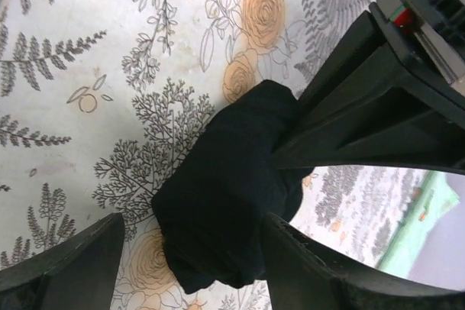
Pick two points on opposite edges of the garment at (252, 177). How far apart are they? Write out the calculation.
Actual size ≈ 11.0 cm
Edge pixels: (176, 278), (302, 111)
Apparent size = √((302 - 176)² + (278 - 111)²) = 209 px
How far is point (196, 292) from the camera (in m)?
0.20
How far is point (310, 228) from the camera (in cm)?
28.9
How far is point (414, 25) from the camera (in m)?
0.12
